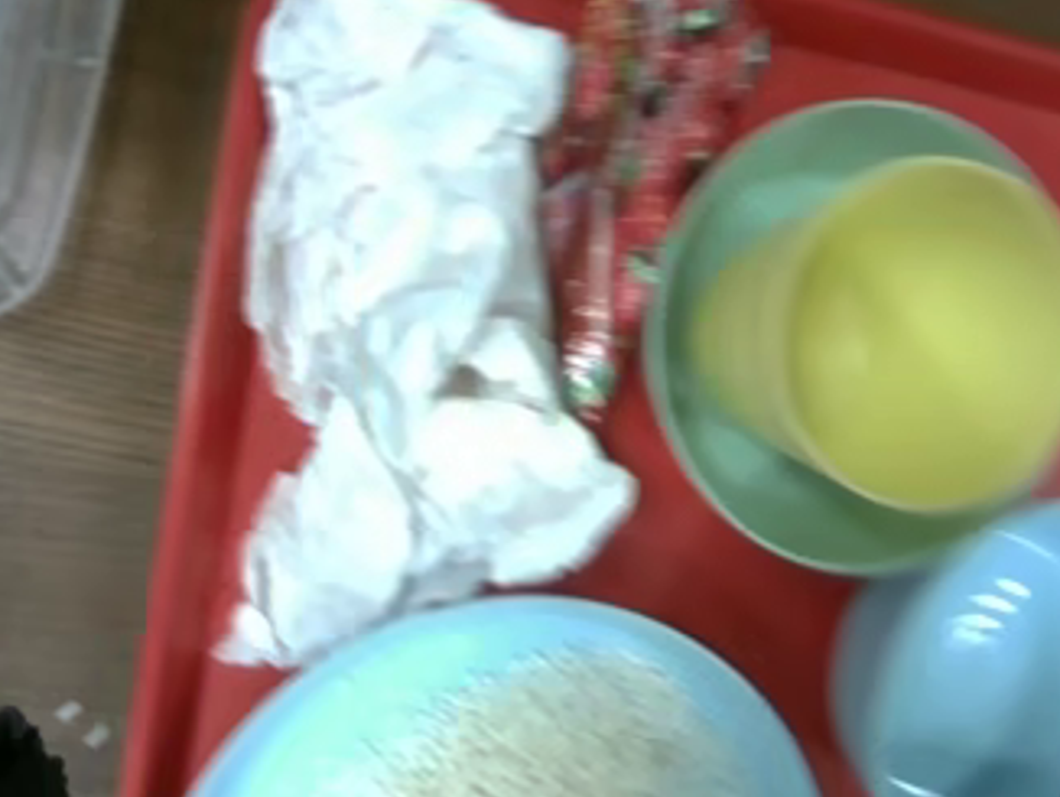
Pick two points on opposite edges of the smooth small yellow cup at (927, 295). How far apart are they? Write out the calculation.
Physical span ≈ 7.5 cm
Edges: (828, 472), (998, 169)
Apparent span = √((998 - 828)² + (472 - 169)²) = 347 px
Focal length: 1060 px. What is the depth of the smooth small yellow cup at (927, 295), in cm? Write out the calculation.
Distance = focal length × physical span / apparent span = 1060 × 7.5 / 347 = 22.9 cm
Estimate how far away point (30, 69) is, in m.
0.26
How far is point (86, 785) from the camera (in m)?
0.28
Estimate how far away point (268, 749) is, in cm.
27.9
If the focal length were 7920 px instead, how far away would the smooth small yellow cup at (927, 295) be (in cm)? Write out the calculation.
Distance = focal length × physical span / apparent span = 7920 × 7.5 / 347 = 171.2 cm
